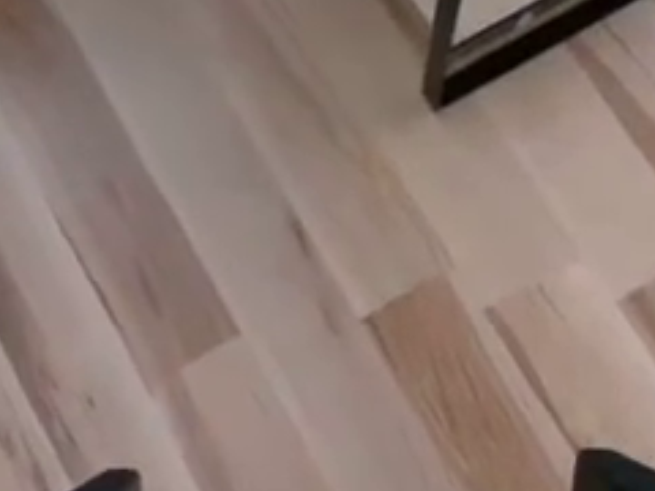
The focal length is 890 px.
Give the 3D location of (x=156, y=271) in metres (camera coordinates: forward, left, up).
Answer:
(0.362, 0.070, -0.011)

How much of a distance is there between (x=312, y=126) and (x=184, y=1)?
83 millimetres

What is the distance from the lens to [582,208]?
367 mm

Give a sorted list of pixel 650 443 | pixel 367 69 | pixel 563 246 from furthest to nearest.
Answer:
1. pixel 367 69
2. pixel 563 246
3. pixel 650 443

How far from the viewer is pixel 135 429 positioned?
0.343 metres

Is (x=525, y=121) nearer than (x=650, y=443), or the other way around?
(x=650, y=443)

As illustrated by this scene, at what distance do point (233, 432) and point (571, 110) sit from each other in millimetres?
191

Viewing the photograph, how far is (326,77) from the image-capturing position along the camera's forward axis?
387 mm

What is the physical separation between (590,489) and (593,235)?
27.5 cm

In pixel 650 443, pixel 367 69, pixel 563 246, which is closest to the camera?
pixel 650 443

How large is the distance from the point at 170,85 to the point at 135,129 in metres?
0.025

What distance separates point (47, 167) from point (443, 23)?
174 mm

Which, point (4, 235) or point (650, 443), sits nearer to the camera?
point (650, 443)

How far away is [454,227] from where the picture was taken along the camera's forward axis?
1.199ft

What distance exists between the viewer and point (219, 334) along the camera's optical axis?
0.354m

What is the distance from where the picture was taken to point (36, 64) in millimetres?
392

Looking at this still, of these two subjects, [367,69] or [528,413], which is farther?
[367,69]

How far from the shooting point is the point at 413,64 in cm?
38.7

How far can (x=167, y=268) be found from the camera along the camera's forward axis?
14.28 inches

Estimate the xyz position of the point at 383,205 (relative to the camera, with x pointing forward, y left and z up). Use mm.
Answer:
(369, -22, 15)

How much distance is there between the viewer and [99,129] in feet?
1.253

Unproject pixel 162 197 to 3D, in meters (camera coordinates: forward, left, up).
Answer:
(0.372, 0.070, 0.019)

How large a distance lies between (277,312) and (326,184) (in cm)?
5.8
